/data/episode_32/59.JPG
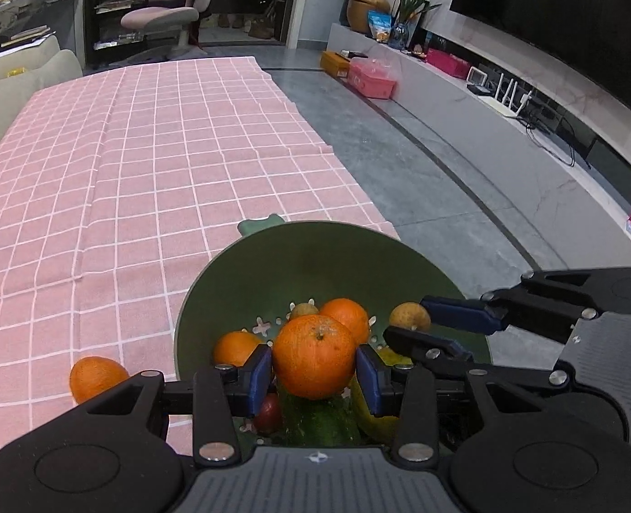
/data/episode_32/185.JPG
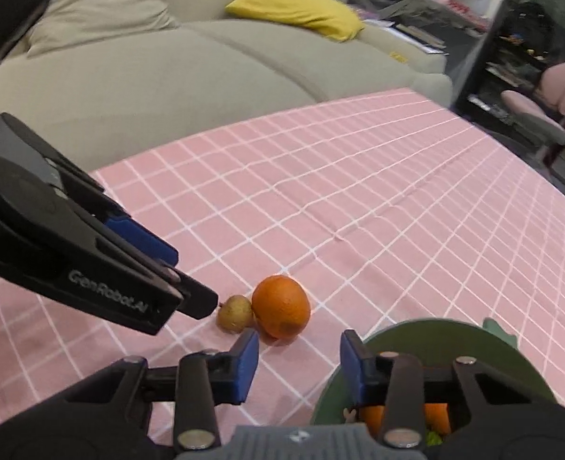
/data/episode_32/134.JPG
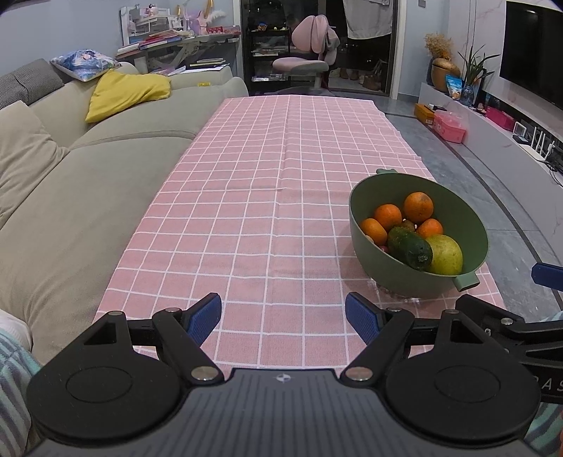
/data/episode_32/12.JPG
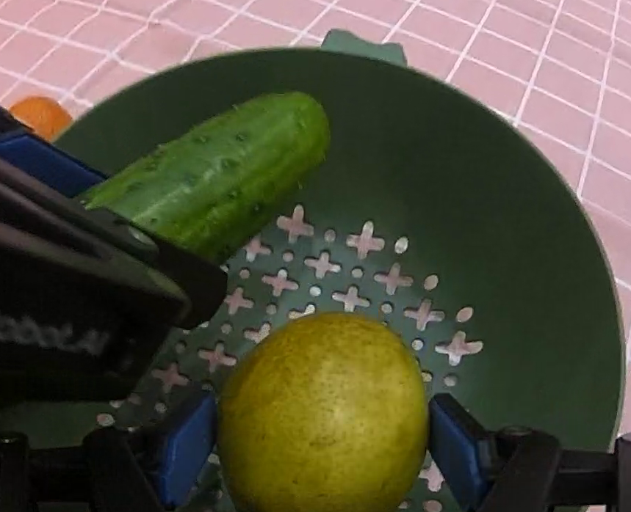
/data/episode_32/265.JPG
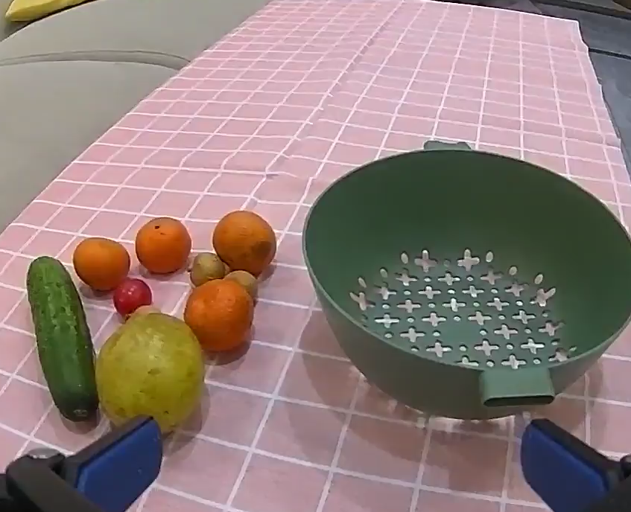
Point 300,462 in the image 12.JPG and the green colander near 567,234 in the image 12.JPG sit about 11.2 cm from each other.
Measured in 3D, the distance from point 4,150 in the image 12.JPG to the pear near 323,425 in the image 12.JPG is 10.4 cm.
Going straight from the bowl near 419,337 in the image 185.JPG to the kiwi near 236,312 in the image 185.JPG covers 12.9 cm.
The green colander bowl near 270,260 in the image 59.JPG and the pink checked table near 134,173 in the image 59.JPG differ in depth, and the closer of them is the green colander bowl.
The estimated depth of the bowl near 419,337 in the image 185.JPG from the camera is 20.4 cm.
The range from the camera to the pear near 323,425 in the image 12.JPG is 11.7 cm.
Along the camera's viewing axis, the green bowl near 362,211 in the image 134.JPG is 35.6 cm out.
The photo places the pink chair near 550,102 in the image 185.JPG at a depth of 164.5 cm.
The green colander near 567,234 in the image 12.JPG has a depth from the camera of 16.5 cm.
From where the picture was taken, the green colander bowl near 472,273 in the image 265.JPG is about 40.3 cm away.
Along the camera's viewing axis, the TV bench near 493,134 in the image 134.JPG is 129.6 cm out.
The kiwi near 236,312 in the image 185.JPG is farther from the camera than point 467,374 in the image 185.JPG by 17.1 cm.
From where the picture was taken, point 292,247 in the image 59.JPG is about 25.0 cm away.
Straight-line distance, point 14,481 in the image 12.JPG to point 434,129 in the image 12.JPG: 17.6 cm.
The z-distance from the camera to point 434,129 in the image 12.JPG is 19.7 cm.
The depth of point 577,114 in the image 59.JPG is 107.3 cm.
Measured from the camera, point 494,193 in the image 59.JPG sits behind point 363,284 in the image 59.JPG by 106.2 cm.
